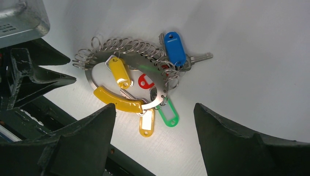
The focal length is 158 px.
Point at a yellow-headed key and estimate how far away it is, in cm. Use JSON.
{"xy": [120, 73], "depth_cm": 22.5}
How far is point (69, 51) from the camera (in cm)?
24.2
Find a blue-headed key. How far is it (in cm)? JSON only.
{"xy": [174, 48], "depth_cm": 21.5}
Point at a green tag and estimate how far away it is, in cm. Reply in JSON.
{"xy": [169, 115], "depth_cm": 23.3}
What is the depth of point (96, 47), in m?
0.238
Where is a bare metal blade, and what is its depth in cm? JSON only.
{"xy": [201, 57], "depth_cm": 22.2}
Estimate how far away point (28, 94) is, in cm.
18.0
